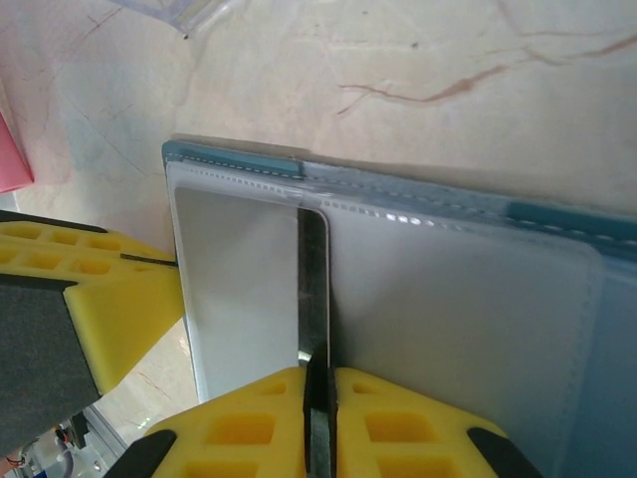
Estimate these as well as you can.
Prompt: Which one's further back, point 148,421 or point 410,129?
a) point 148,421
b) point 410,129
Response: a) point 148,421

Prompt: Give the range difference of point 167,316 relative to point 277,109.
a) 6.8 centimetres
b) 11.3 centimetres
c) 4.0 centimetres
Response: c) 4.0 centimetres

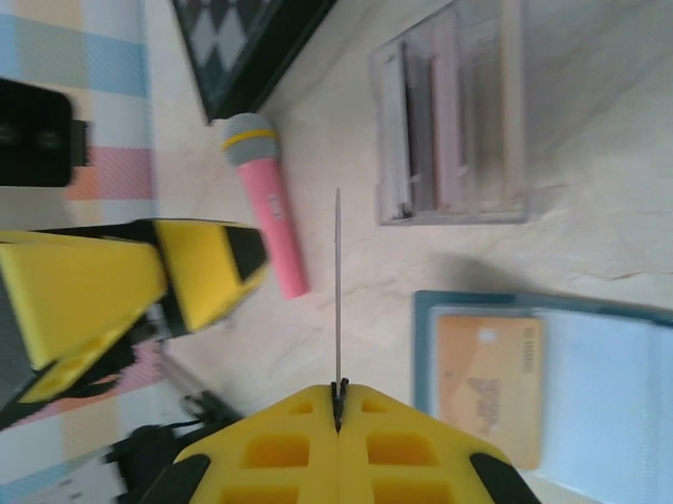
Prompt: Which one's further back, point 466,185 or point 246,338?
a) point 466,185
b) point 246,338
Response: b) point 246,338

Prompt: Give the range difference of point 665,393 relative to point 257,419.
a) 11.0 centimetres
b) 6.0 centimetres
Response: a) 11.0 centimetres

